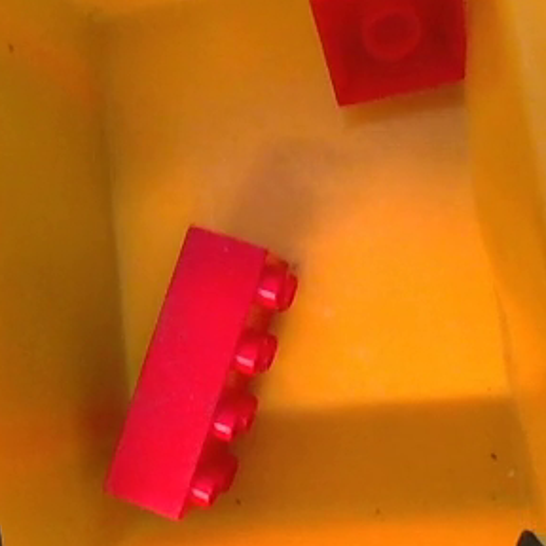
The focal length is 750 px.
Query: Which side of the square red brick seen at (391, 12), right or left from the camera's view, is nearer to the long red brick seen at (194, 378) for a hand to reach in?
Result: left
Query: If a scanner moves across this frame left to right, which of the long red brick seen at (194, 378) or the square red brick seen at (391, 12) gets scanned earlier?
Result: the long red brick
